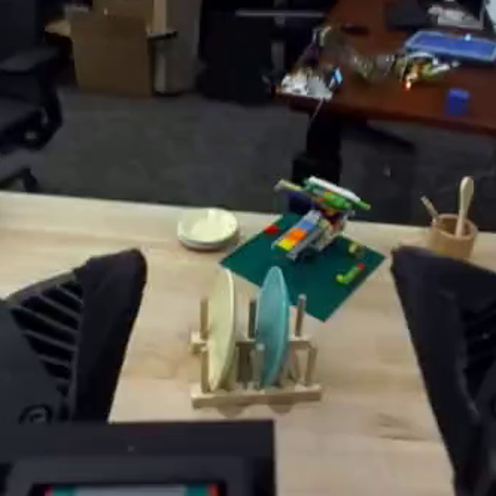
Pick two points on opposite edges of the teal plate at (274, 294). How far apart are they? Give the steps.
Physical size: about 11.4 cm
Edges: (272, 267), (272, 385)
Size in the image = 385 - 267 = 118 px
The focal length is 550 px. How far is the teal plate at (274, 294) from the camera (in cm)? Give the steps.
Distance from the camera = focal length * physical size / size in the image = 550 * 11.4 / 118 = 53.1 cm
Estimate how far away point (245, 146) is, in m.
2.897
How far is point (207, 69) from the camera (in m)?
3.351
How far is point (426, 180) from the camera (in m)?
2.712
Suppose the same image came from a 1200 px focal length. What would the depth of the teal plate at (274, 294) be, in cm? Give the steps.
Distance from the camera = focal length * physical size / size in the image = 1200 * 11.4 / 118 = 115.9 cm
